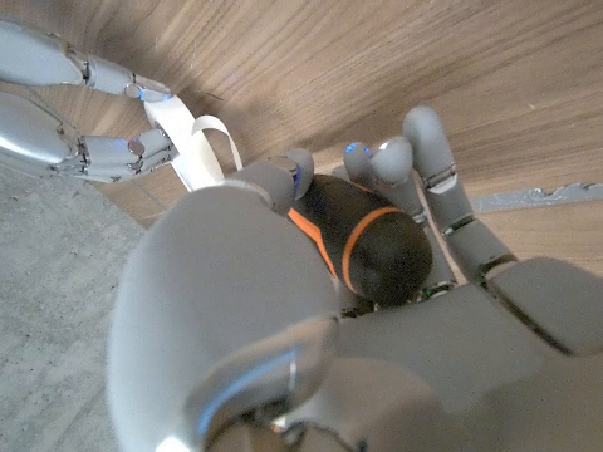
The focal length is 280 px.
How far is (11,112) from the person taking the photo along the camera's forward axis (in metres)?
0.227

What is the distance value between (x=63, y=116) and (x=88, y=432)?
0.655 metres

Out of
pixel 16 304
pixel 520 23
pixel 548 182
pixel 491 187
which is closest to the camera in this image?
pixel 520 23

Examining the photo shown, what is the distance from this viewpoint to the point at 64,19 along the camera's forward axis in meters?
0.346

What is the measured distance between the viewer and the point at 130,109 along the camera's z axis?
416 millimetres

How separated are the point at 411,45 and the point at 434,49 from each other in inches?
0.61

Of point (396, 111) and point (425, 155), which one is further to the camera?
point (396, 111)

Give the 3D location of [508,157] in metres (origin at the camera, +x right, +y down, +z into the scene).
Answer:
(0.164, -0.050, 0.206)

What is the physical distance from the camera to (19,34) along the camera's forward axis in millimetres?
218

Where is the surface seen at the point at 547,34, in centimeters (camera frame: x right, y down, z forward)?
(14.2, -10.2, 15.0)

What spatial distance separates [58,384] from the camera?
0.680 metres

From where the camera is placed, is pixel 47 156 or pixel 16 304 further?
pixel 16 304

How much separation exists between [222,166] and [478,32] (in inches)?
12.91

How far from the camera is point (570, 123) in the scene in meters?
0.171

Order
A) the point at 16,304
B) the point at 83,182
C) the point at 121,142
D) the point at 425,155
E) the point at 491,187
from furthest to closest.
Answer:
1. the point at 83,182
2. the point at 16,304
3. the point at 121,142
4. the point at 491,187
5. the point at 425,155

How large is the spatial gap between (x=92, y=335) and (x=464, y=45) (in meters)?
0.891

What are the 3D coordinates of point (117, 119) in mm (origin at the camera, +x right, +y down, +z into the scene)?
(-272, -146, 454)

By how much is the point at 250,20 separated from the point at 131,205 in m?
0.616

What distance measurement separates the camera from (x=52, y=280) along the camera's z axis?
68.6 cm

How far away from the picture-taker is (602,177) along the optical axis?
0.600 feet

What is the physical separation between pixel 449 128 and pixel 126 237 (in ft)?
2.683

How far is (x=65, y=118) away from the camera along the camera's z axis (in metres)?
0.533

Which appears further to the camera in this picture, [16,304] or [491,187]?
[16,304]
